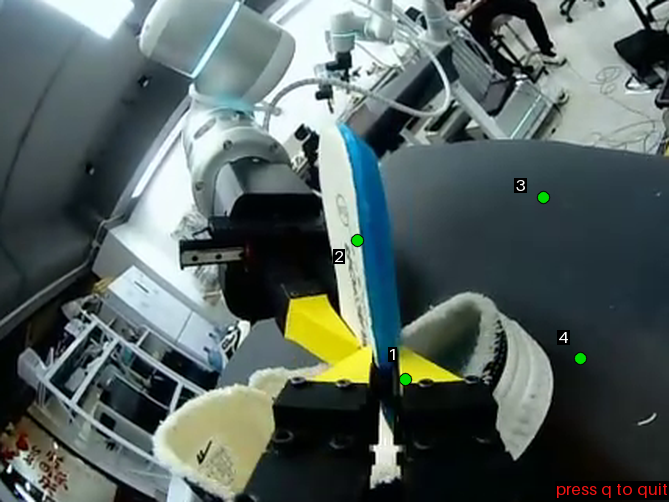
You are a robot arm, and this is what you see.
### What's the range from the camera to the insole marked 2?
4.1 inches

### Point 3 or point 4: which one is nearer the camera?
point 4

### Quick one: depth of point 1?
3.5 inches

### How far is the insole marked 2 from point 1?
1.8 inches

